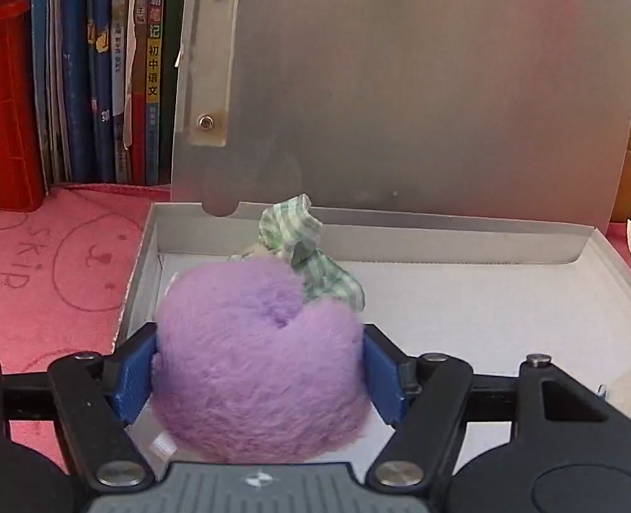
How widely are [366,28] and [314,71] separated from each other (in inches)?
1.63

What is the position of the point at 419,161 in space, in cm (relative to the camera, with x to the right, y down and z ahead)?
(6.8, -6.0, 29.3)

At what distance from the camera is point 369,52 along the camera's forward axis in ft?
0.854

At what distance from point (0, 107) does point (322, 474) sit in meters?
0.274

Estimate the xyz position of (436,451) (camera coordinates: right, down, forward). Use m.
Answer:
(0.020, 0.032, 0.070)

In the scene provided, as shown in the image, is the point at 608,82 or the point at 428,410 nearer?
the point at 428,410

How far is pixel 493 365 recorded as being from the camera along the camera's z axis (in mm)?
232

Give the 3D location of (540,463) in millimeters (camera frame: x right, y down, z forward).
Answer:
(36, 32, 62)

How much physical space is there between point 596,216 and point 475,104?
5.31 inches

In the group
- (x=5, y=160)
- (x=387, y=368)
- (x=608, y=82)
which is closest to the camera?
(x=387, y=368)

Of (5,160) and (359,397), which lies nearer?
(359,397)

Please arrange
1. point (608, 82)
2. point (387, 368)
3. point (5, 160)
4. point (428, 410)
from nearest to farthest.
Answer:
1. point (428, 410)
2. point (387, 368)
3. point (5, 160)
4. point (608, 82)

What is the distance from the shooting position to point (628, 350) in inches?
9.54

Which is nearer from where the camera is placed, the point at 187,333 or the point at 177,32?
the point at 187,333

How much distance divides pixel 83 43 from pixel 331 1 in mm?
151

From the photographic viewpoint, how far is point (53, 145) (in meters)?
0.267

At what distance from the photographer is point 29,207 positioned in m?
0.265

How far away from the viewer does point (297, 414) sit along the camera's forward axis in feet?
0.408

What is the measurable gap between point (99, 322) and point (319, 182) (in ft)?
0.499

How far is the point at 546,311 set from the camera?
269mm

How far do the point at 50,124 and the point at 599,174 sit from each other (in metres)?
0.386

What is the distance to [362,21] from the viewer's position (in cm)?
25.1

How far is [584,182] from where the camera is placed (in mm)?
306
